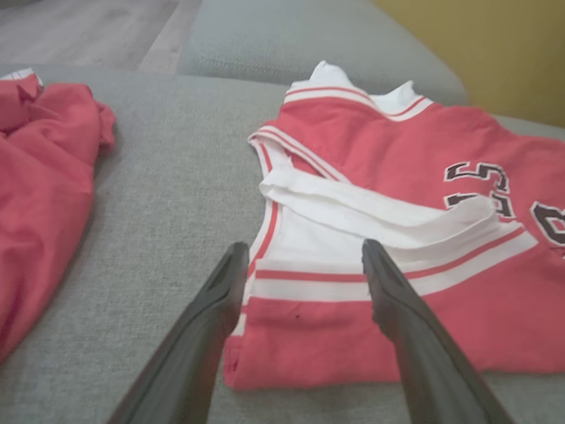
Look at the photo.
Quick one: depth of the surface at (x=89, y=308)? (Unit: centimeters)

Around 12.9cm.

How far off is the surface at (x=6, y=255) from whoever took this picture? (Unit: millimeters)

Around 125mm.

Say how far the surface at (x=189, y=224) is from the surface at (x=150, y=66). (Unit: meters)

Around 1.264m.

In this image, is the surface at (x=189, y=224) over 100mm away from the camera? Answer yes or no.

Yes.

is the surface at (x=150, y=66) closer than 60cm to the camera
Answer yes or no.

No.

